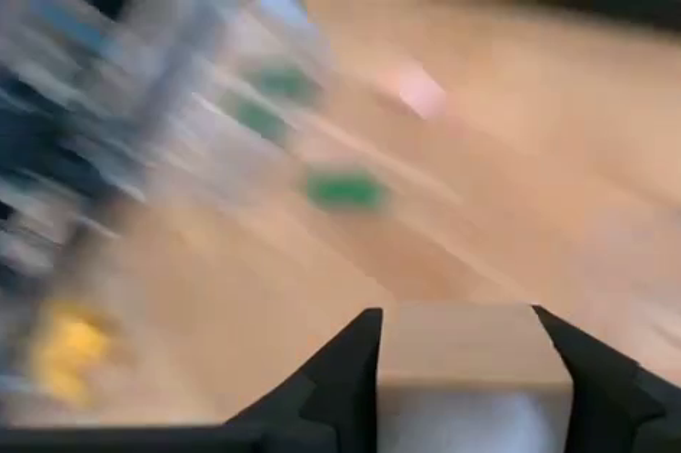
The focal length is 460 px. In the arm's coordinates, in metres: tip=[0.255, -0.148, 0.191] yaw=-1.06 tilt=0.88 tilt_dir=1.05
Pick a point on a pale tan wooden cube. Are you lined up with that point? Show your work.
Pale tan wooden cube: pixel (460, 355)
Spot straight below the gripper: (440, 333)
Error right in the picture ≈ 0.014 m
Error up in the picture ≈ -0.009 m
Picture right, in the arm's axes = (cos(yaw), sin(yaw)) = (cos(-1.06), sin(-1.06)) = (0.489, -0.872)
Picture up, in the arm's axes = (-sin(yaw), cos(yaw)) = (0.872, 0.489)
Move = error right · picture right + error up · picture up = 0.014 · (0.489, -0.872) + (-0.009) · (0.872, 0.489) = (-0.001, -0.017) m
Goal = tip + move = (0.255, -0.148) + (-0.001, -0.017) = (0.254, -0.165) m
Distance to move = √((-0.001)² + (-0.017)²) = 0.017 m
Lined up (within 0.02 m)? 0.017 < 0.02, so yes
